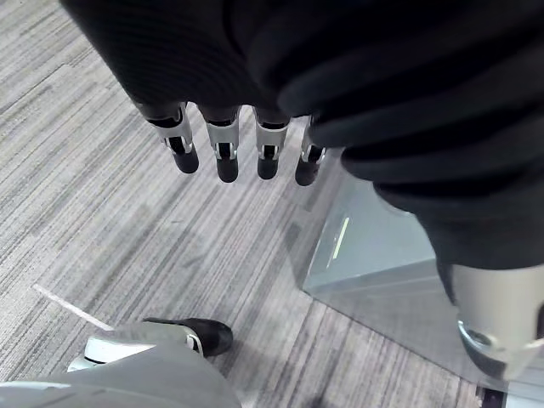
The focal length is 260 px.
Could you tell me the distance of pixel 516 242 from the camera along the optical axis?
2.79 inches

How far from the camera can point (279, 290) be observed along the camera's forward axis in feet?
1.907

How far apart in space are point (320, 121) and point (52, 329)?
0.641m

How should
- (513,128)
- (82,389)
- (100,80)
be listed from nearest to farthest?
(513,128), (82,389), (100,80)

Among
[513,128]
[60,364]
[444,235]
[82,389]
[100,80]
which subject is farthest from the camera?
[100,80]

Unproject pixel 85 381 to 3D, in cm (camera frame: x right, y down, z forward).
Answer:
(-11.4, 9.9, 15.0)

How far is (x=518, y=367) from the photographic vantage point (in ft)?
0.416

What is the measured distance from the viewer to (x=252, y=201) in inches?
24.70

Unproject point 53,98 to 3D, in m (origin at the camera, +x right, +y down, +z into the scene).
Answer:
(-0.533, -0.269, 0.603)

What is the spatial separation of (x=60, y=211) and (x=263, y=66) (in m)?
0.661

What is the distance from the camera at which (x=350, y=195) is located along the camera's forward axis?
659 millimetres

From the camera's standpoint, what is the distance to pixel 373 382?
22.43 inches

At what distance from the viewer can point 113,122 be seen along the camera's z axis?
0.617 meters

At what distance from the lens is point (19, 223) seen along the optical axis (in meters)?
0.516

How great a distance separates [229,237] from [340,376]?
0.389m

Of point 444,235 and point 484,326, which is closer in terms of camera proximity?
point 444,235

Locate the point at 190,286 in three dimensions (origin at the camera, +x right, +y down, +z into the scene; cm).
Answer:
(-18.8, 15.8, 54.7)

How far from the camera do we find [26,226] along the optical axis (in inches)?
20.34

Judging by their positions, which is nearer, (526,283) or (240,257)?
(526,283)

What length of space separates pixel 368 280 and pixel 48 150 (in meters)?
0.713

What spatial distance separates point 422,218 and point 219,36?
2.90 inches

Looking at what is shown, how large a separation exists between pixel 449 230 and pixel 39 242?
2.265ft

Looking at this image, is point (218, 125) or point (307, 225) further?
point (307, 225)
